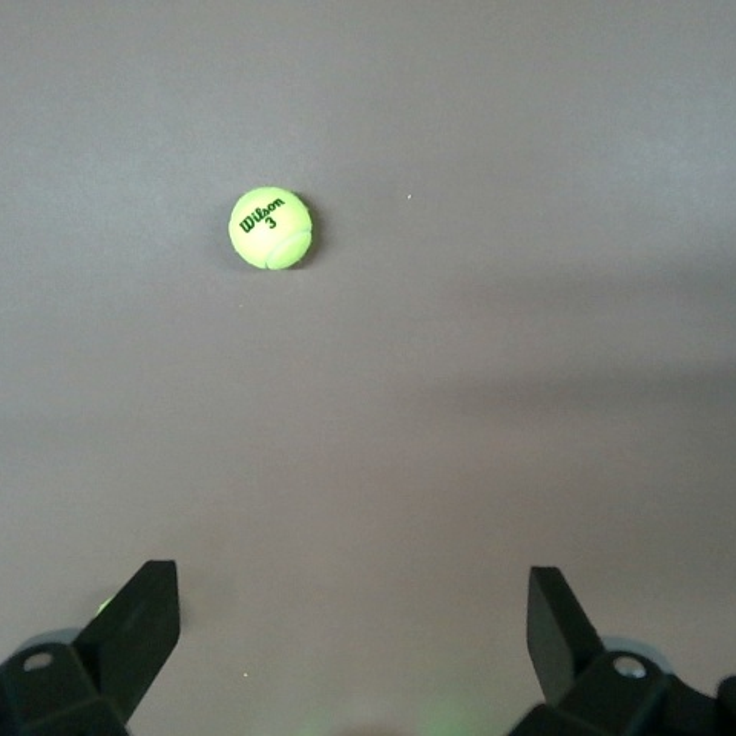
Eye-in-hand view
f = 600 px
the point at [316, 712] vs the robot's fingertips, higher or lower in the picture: lower
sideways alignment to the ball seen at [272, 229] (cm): left by 9
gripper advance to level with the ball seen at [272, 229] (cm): 33
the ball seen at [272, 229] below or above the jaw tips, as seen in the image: above
